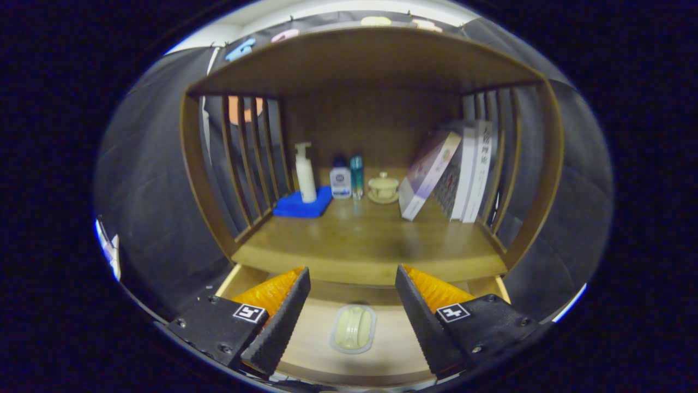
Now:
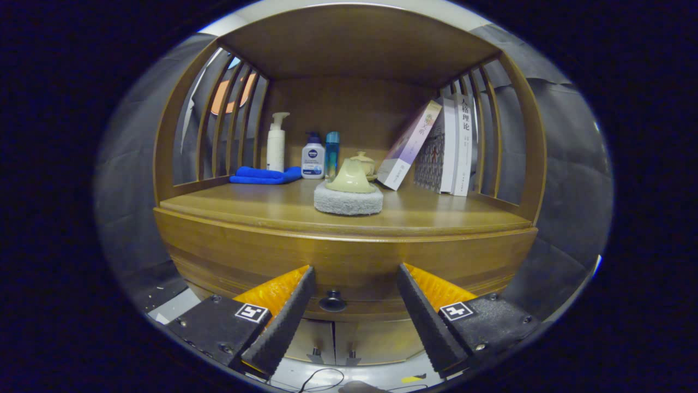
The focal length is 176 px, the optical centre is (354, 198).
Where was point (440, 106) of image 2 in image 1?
[460, 138]
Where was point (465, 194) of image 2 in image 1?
[473, 221]
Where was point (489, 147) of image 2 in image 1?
[500, 188]
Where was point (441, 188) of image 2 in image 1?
[452, 216]
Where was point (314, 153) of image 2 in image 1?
[341, 177]
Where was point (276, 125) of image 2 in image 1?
[301, 156]
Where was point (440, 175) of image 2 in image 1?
[452, 206]
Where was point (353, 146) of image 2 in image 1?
[376, 165]
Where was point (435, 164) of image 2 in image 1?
[450, 192]
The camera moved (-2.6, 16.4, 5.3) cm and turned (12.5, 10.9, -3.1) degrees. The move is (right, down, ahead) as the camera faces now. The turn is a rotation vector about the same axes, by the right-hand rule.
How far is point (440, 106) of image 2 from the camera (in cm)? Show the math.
Same point in image 1: (460, 138)
Lens distortion: too large to triangulate
Depth by eye ≈ 28.6 cm
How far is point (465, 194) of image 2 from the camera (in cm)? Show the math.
Same point in image 1: (473, 221)
Lens distortion: too large to triangulate
Depth by eye ≈ 31.8 cm
